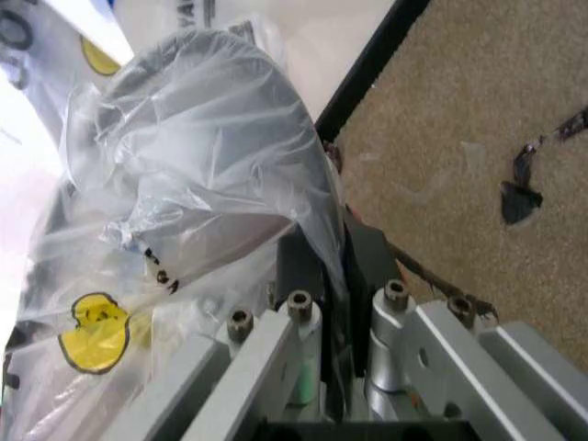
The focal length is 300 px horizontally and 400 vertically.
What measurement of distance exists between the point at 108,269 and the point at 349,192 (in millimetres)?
409

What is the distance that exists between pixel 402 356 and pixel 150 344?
0.368 feet

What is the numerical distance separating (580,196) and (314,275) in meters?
0.356

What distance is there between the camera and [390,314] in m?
0.083

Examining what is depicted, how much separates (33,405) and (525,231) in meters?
0.434

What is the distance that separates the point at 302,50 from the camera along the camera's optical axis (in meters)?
0.443

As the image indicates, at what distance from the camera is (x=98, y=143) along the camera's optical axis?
156mm

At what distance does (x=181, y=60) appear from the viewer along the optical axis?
0.143 m

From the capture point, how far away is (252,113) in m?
0.128

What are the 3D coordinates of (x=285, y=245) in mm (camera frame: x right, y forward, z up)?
(-2, 107, -6)

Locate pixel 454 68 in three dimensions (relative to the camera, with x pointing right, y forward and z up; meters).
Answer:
(0.231, 0.416, 0.165)

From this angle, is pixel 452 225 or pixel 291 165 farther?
pixel 452 225

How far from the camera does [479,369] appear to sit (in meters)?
0.060

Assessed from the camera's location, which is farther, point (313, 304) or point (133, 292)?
point (133, 292)

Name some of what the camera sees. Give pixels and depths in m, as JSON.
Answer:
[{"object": "yellow smiley", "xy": [101, 344], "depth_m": 0.144}]

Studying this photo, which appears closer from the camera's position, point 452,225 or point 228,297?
point 228,297

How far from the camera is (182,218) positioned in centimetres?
14.2

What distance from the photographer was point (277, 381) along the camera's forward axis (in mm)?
70
